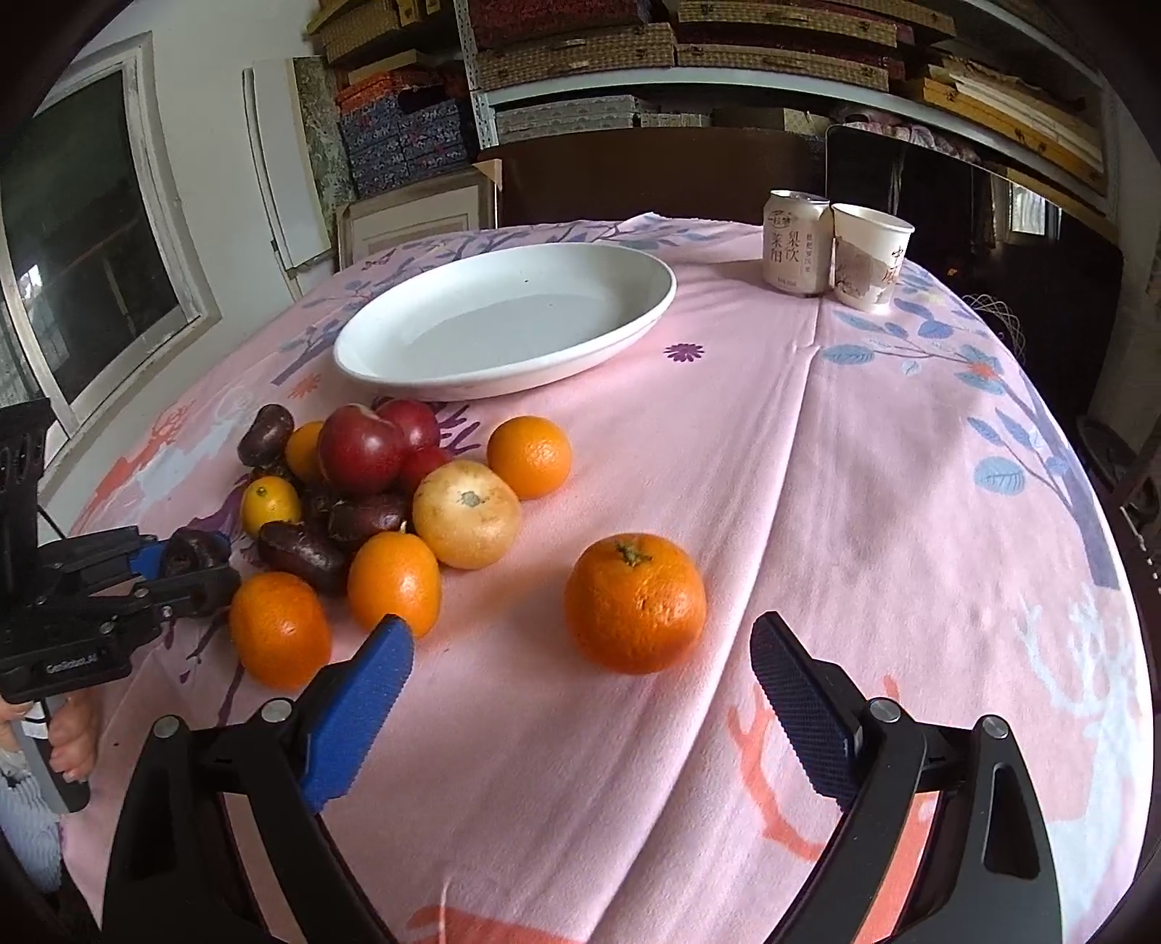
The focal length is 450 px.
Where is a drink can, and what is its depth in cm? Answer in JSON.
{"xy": [796, 221], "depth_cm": 28.8}
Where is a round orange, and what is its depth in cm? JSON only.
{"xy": [635, 595], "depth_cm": 12.3}
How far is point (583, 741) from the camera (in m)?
0.124
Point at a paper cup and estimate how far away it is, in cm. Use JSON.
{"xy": [868, 237], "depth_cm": 25.3}
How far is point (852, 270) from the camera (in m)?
0.286
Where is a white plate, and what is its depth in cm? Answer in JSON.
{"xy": [526, 316], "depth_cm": 33.5}
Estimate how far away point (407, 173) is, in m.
1.141
